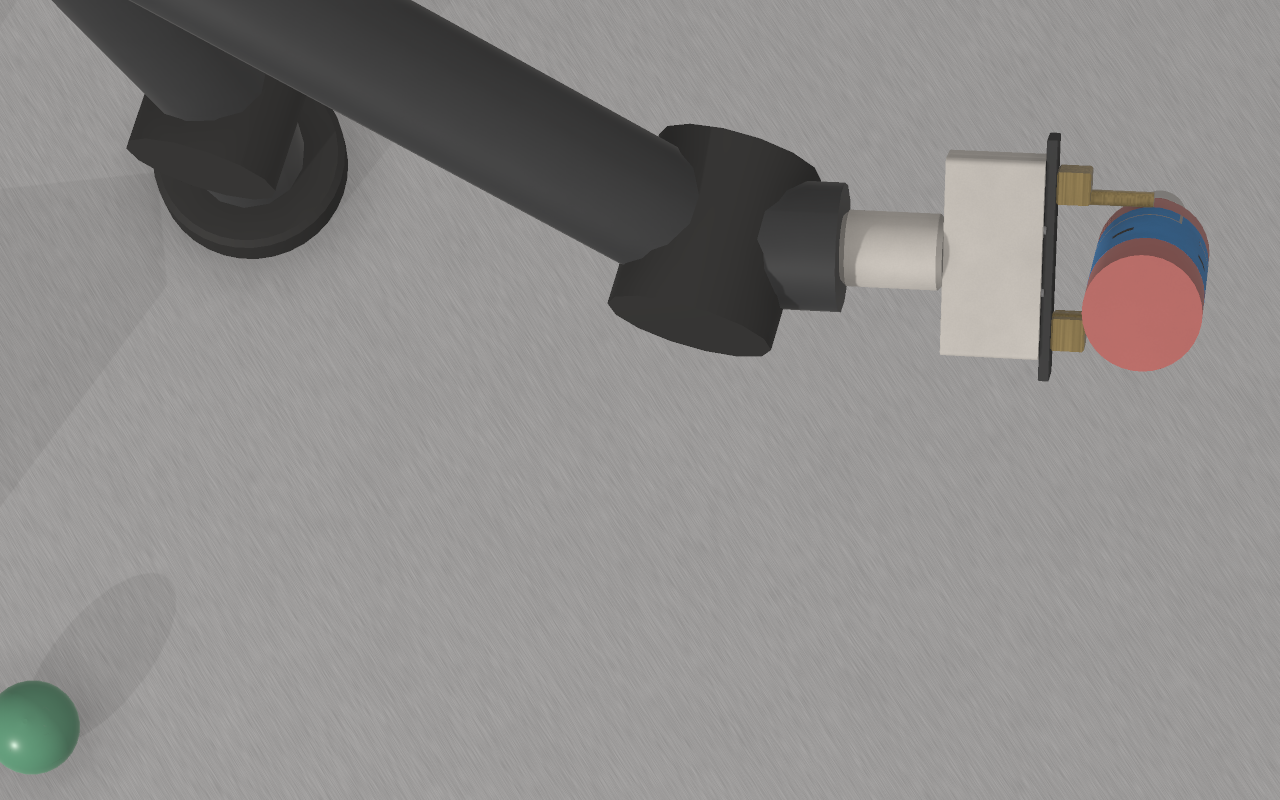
Which is the far one, the bottle near (1147, 285) or the ball near (36, 727)?
(A) the ball
(B) the bottle
Answer:
(A) the ball
Distance between the ball near (36, 727) and the bottle near (1147, 285) please
(A) 3.6 feet
(B) 2.5 feet
(C) 5.2 feet
(D) 7.6 feet
Answer:
(B) 2.5 feet
Can you tell me which is farther away, pixel (1140, 127) or pixel (1128, 245)?
(A) pixel (1128, 245)
(B) pixel (1140, 127)
Answer:
(B) pixel (1140, 127)
Determine whether pixel (338, 22) or pixel (348, 241) is closer to the camera.
(A) pixel (338, 22)
(B) pixel (348, 241)
Answer:
(A) pixel (338, 22)
So which is further, pixel (1068, 151) or pixel (449, 98)?
(A) pixel (449, 98)
(B) pixel (1068, 151)
Answer:
(B) pixel (1068, 151)
camera to pixel (934, 611) distance pls
(A) 17.5 feet
(B) 7.3 feet
(C) 11.3 feet
(D) 27.2 feet
Answer:
(B) 7.3 feet
